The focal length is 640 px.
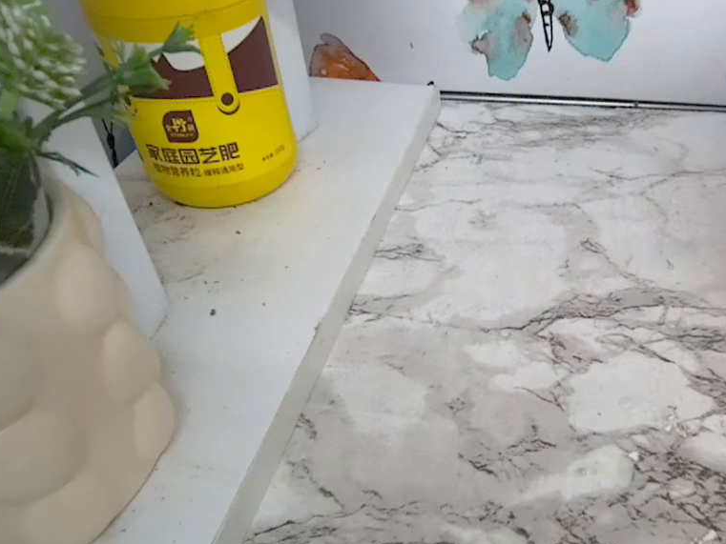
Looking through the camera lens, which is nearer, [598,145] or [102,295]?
[102,295]

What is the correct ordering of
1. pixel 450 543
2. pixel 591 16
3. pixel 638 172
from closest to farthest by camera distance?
pixel 450 543 < pixel 638 172 < pixel 591 16

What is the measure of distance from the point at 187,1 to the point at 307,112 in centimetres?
11.5

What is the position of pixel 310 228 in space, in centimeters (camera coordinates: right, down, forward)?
(-2.1, -1.9, 33.0)

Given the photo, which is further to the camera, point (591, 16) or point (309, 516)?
point (591, 16)

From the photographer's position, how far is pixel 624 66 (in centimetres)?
45.1

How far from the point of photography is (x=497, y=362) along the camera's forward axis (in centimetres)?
26.4

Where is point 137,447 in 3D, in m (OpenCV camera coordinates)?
(-0.067, 0.052, 0.224)

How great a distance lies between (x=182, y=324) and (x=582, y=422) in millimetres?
166

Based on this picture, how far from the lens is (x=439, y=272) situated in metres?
0.313

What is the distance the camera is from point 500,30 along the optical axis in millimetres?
467

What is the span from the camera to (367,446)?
24.3cm

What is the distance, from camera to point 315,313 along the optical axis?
0.281 m

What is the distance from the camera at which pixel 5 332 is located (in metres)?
0.181

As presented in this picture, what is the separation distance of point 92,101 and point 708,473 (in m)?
0.231

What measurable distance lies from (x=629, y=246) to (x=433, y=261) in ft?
0.328

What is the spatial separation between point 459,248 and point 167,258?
0.134m

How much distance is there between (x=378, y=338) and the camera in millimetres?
285

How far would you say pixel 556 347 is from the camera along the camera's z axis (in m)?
0.264

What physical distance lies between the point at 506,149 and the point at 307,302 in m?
0.178

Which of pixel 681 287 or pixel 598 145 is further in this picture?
pixel 598 145

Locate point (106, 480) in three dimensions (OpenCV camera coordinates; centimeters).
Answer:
(-7.3, 6.0, 21.7)

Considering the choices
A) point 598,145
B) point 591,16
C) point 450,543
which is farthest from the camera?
point 591,16
